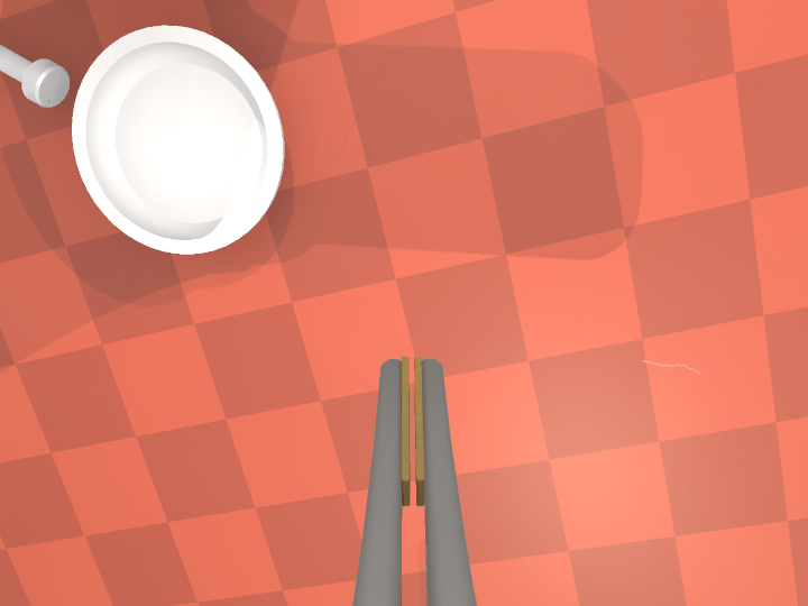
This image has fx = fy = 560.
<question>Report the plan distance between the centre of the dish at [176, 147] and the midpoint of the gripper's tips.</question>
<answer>Roughly 8 cm.</answer>
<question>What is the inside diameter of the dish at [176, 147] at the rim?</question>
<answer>Roughly 5 cm.</answer>
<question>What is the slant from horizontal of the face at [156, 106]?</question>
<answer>Roughly 0°.</answer>
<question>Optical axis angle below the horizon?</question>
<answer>Roughly 75°.</answer>
